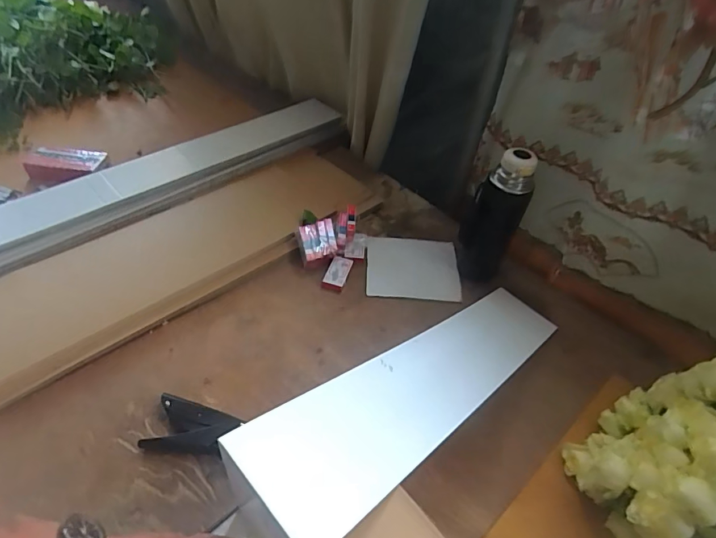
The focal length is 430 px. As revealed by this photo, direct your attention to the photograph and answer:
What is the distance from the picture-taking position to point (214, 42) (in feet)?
4.34

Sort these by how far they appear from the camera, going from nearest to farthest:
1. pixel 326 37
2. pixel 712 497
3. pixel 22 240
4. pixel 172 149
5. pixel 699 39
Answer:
pixel 712 497
pixel 699 39
pixel 22 240
pixel 172 149
pixel 326 37

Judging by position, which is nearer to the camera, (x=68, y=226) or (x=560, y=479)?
(x=560, y=479)

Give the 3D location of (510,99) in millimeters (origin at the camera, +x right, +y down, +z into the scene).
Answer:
(268, -297, 760)

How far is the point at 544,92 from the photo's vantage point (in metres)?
0.70

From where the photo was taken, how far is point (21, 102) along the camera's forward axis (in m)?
1.04

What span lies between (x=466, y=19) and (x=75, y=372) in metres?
0.90

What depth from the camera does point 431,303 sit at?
774 mm

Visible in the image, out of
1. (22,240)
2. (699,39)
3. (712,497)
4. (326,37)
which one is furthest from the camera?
(326,37)

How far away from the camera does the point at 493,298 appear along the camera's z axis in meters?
0.77

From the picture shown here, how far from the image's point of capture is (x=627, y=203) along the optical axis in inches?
25.86

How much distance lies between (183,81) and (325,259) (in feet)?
2.33

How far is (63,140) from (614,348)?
1.23m

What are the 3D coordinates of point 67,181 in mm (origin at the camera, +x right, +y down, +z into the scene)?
(-573, -172, 856)

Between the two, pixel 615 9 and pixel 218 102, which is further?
pixel 218 102

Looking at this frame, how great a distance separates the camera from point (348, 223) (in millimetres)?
827

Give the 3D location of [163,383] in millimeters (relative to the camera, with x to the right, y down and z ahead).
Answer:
(-283, 166, 629)

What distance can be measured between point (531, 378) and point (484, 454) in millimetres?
153

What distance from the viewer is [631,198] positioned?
0.65 meters

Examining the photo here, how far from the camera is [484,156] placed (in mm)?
853

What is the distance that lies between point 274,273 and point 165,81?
72.9 cm

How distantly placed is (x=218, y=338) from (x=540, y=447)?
1.663 feet

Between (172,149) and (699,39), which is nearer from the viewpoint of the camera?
(699,39)
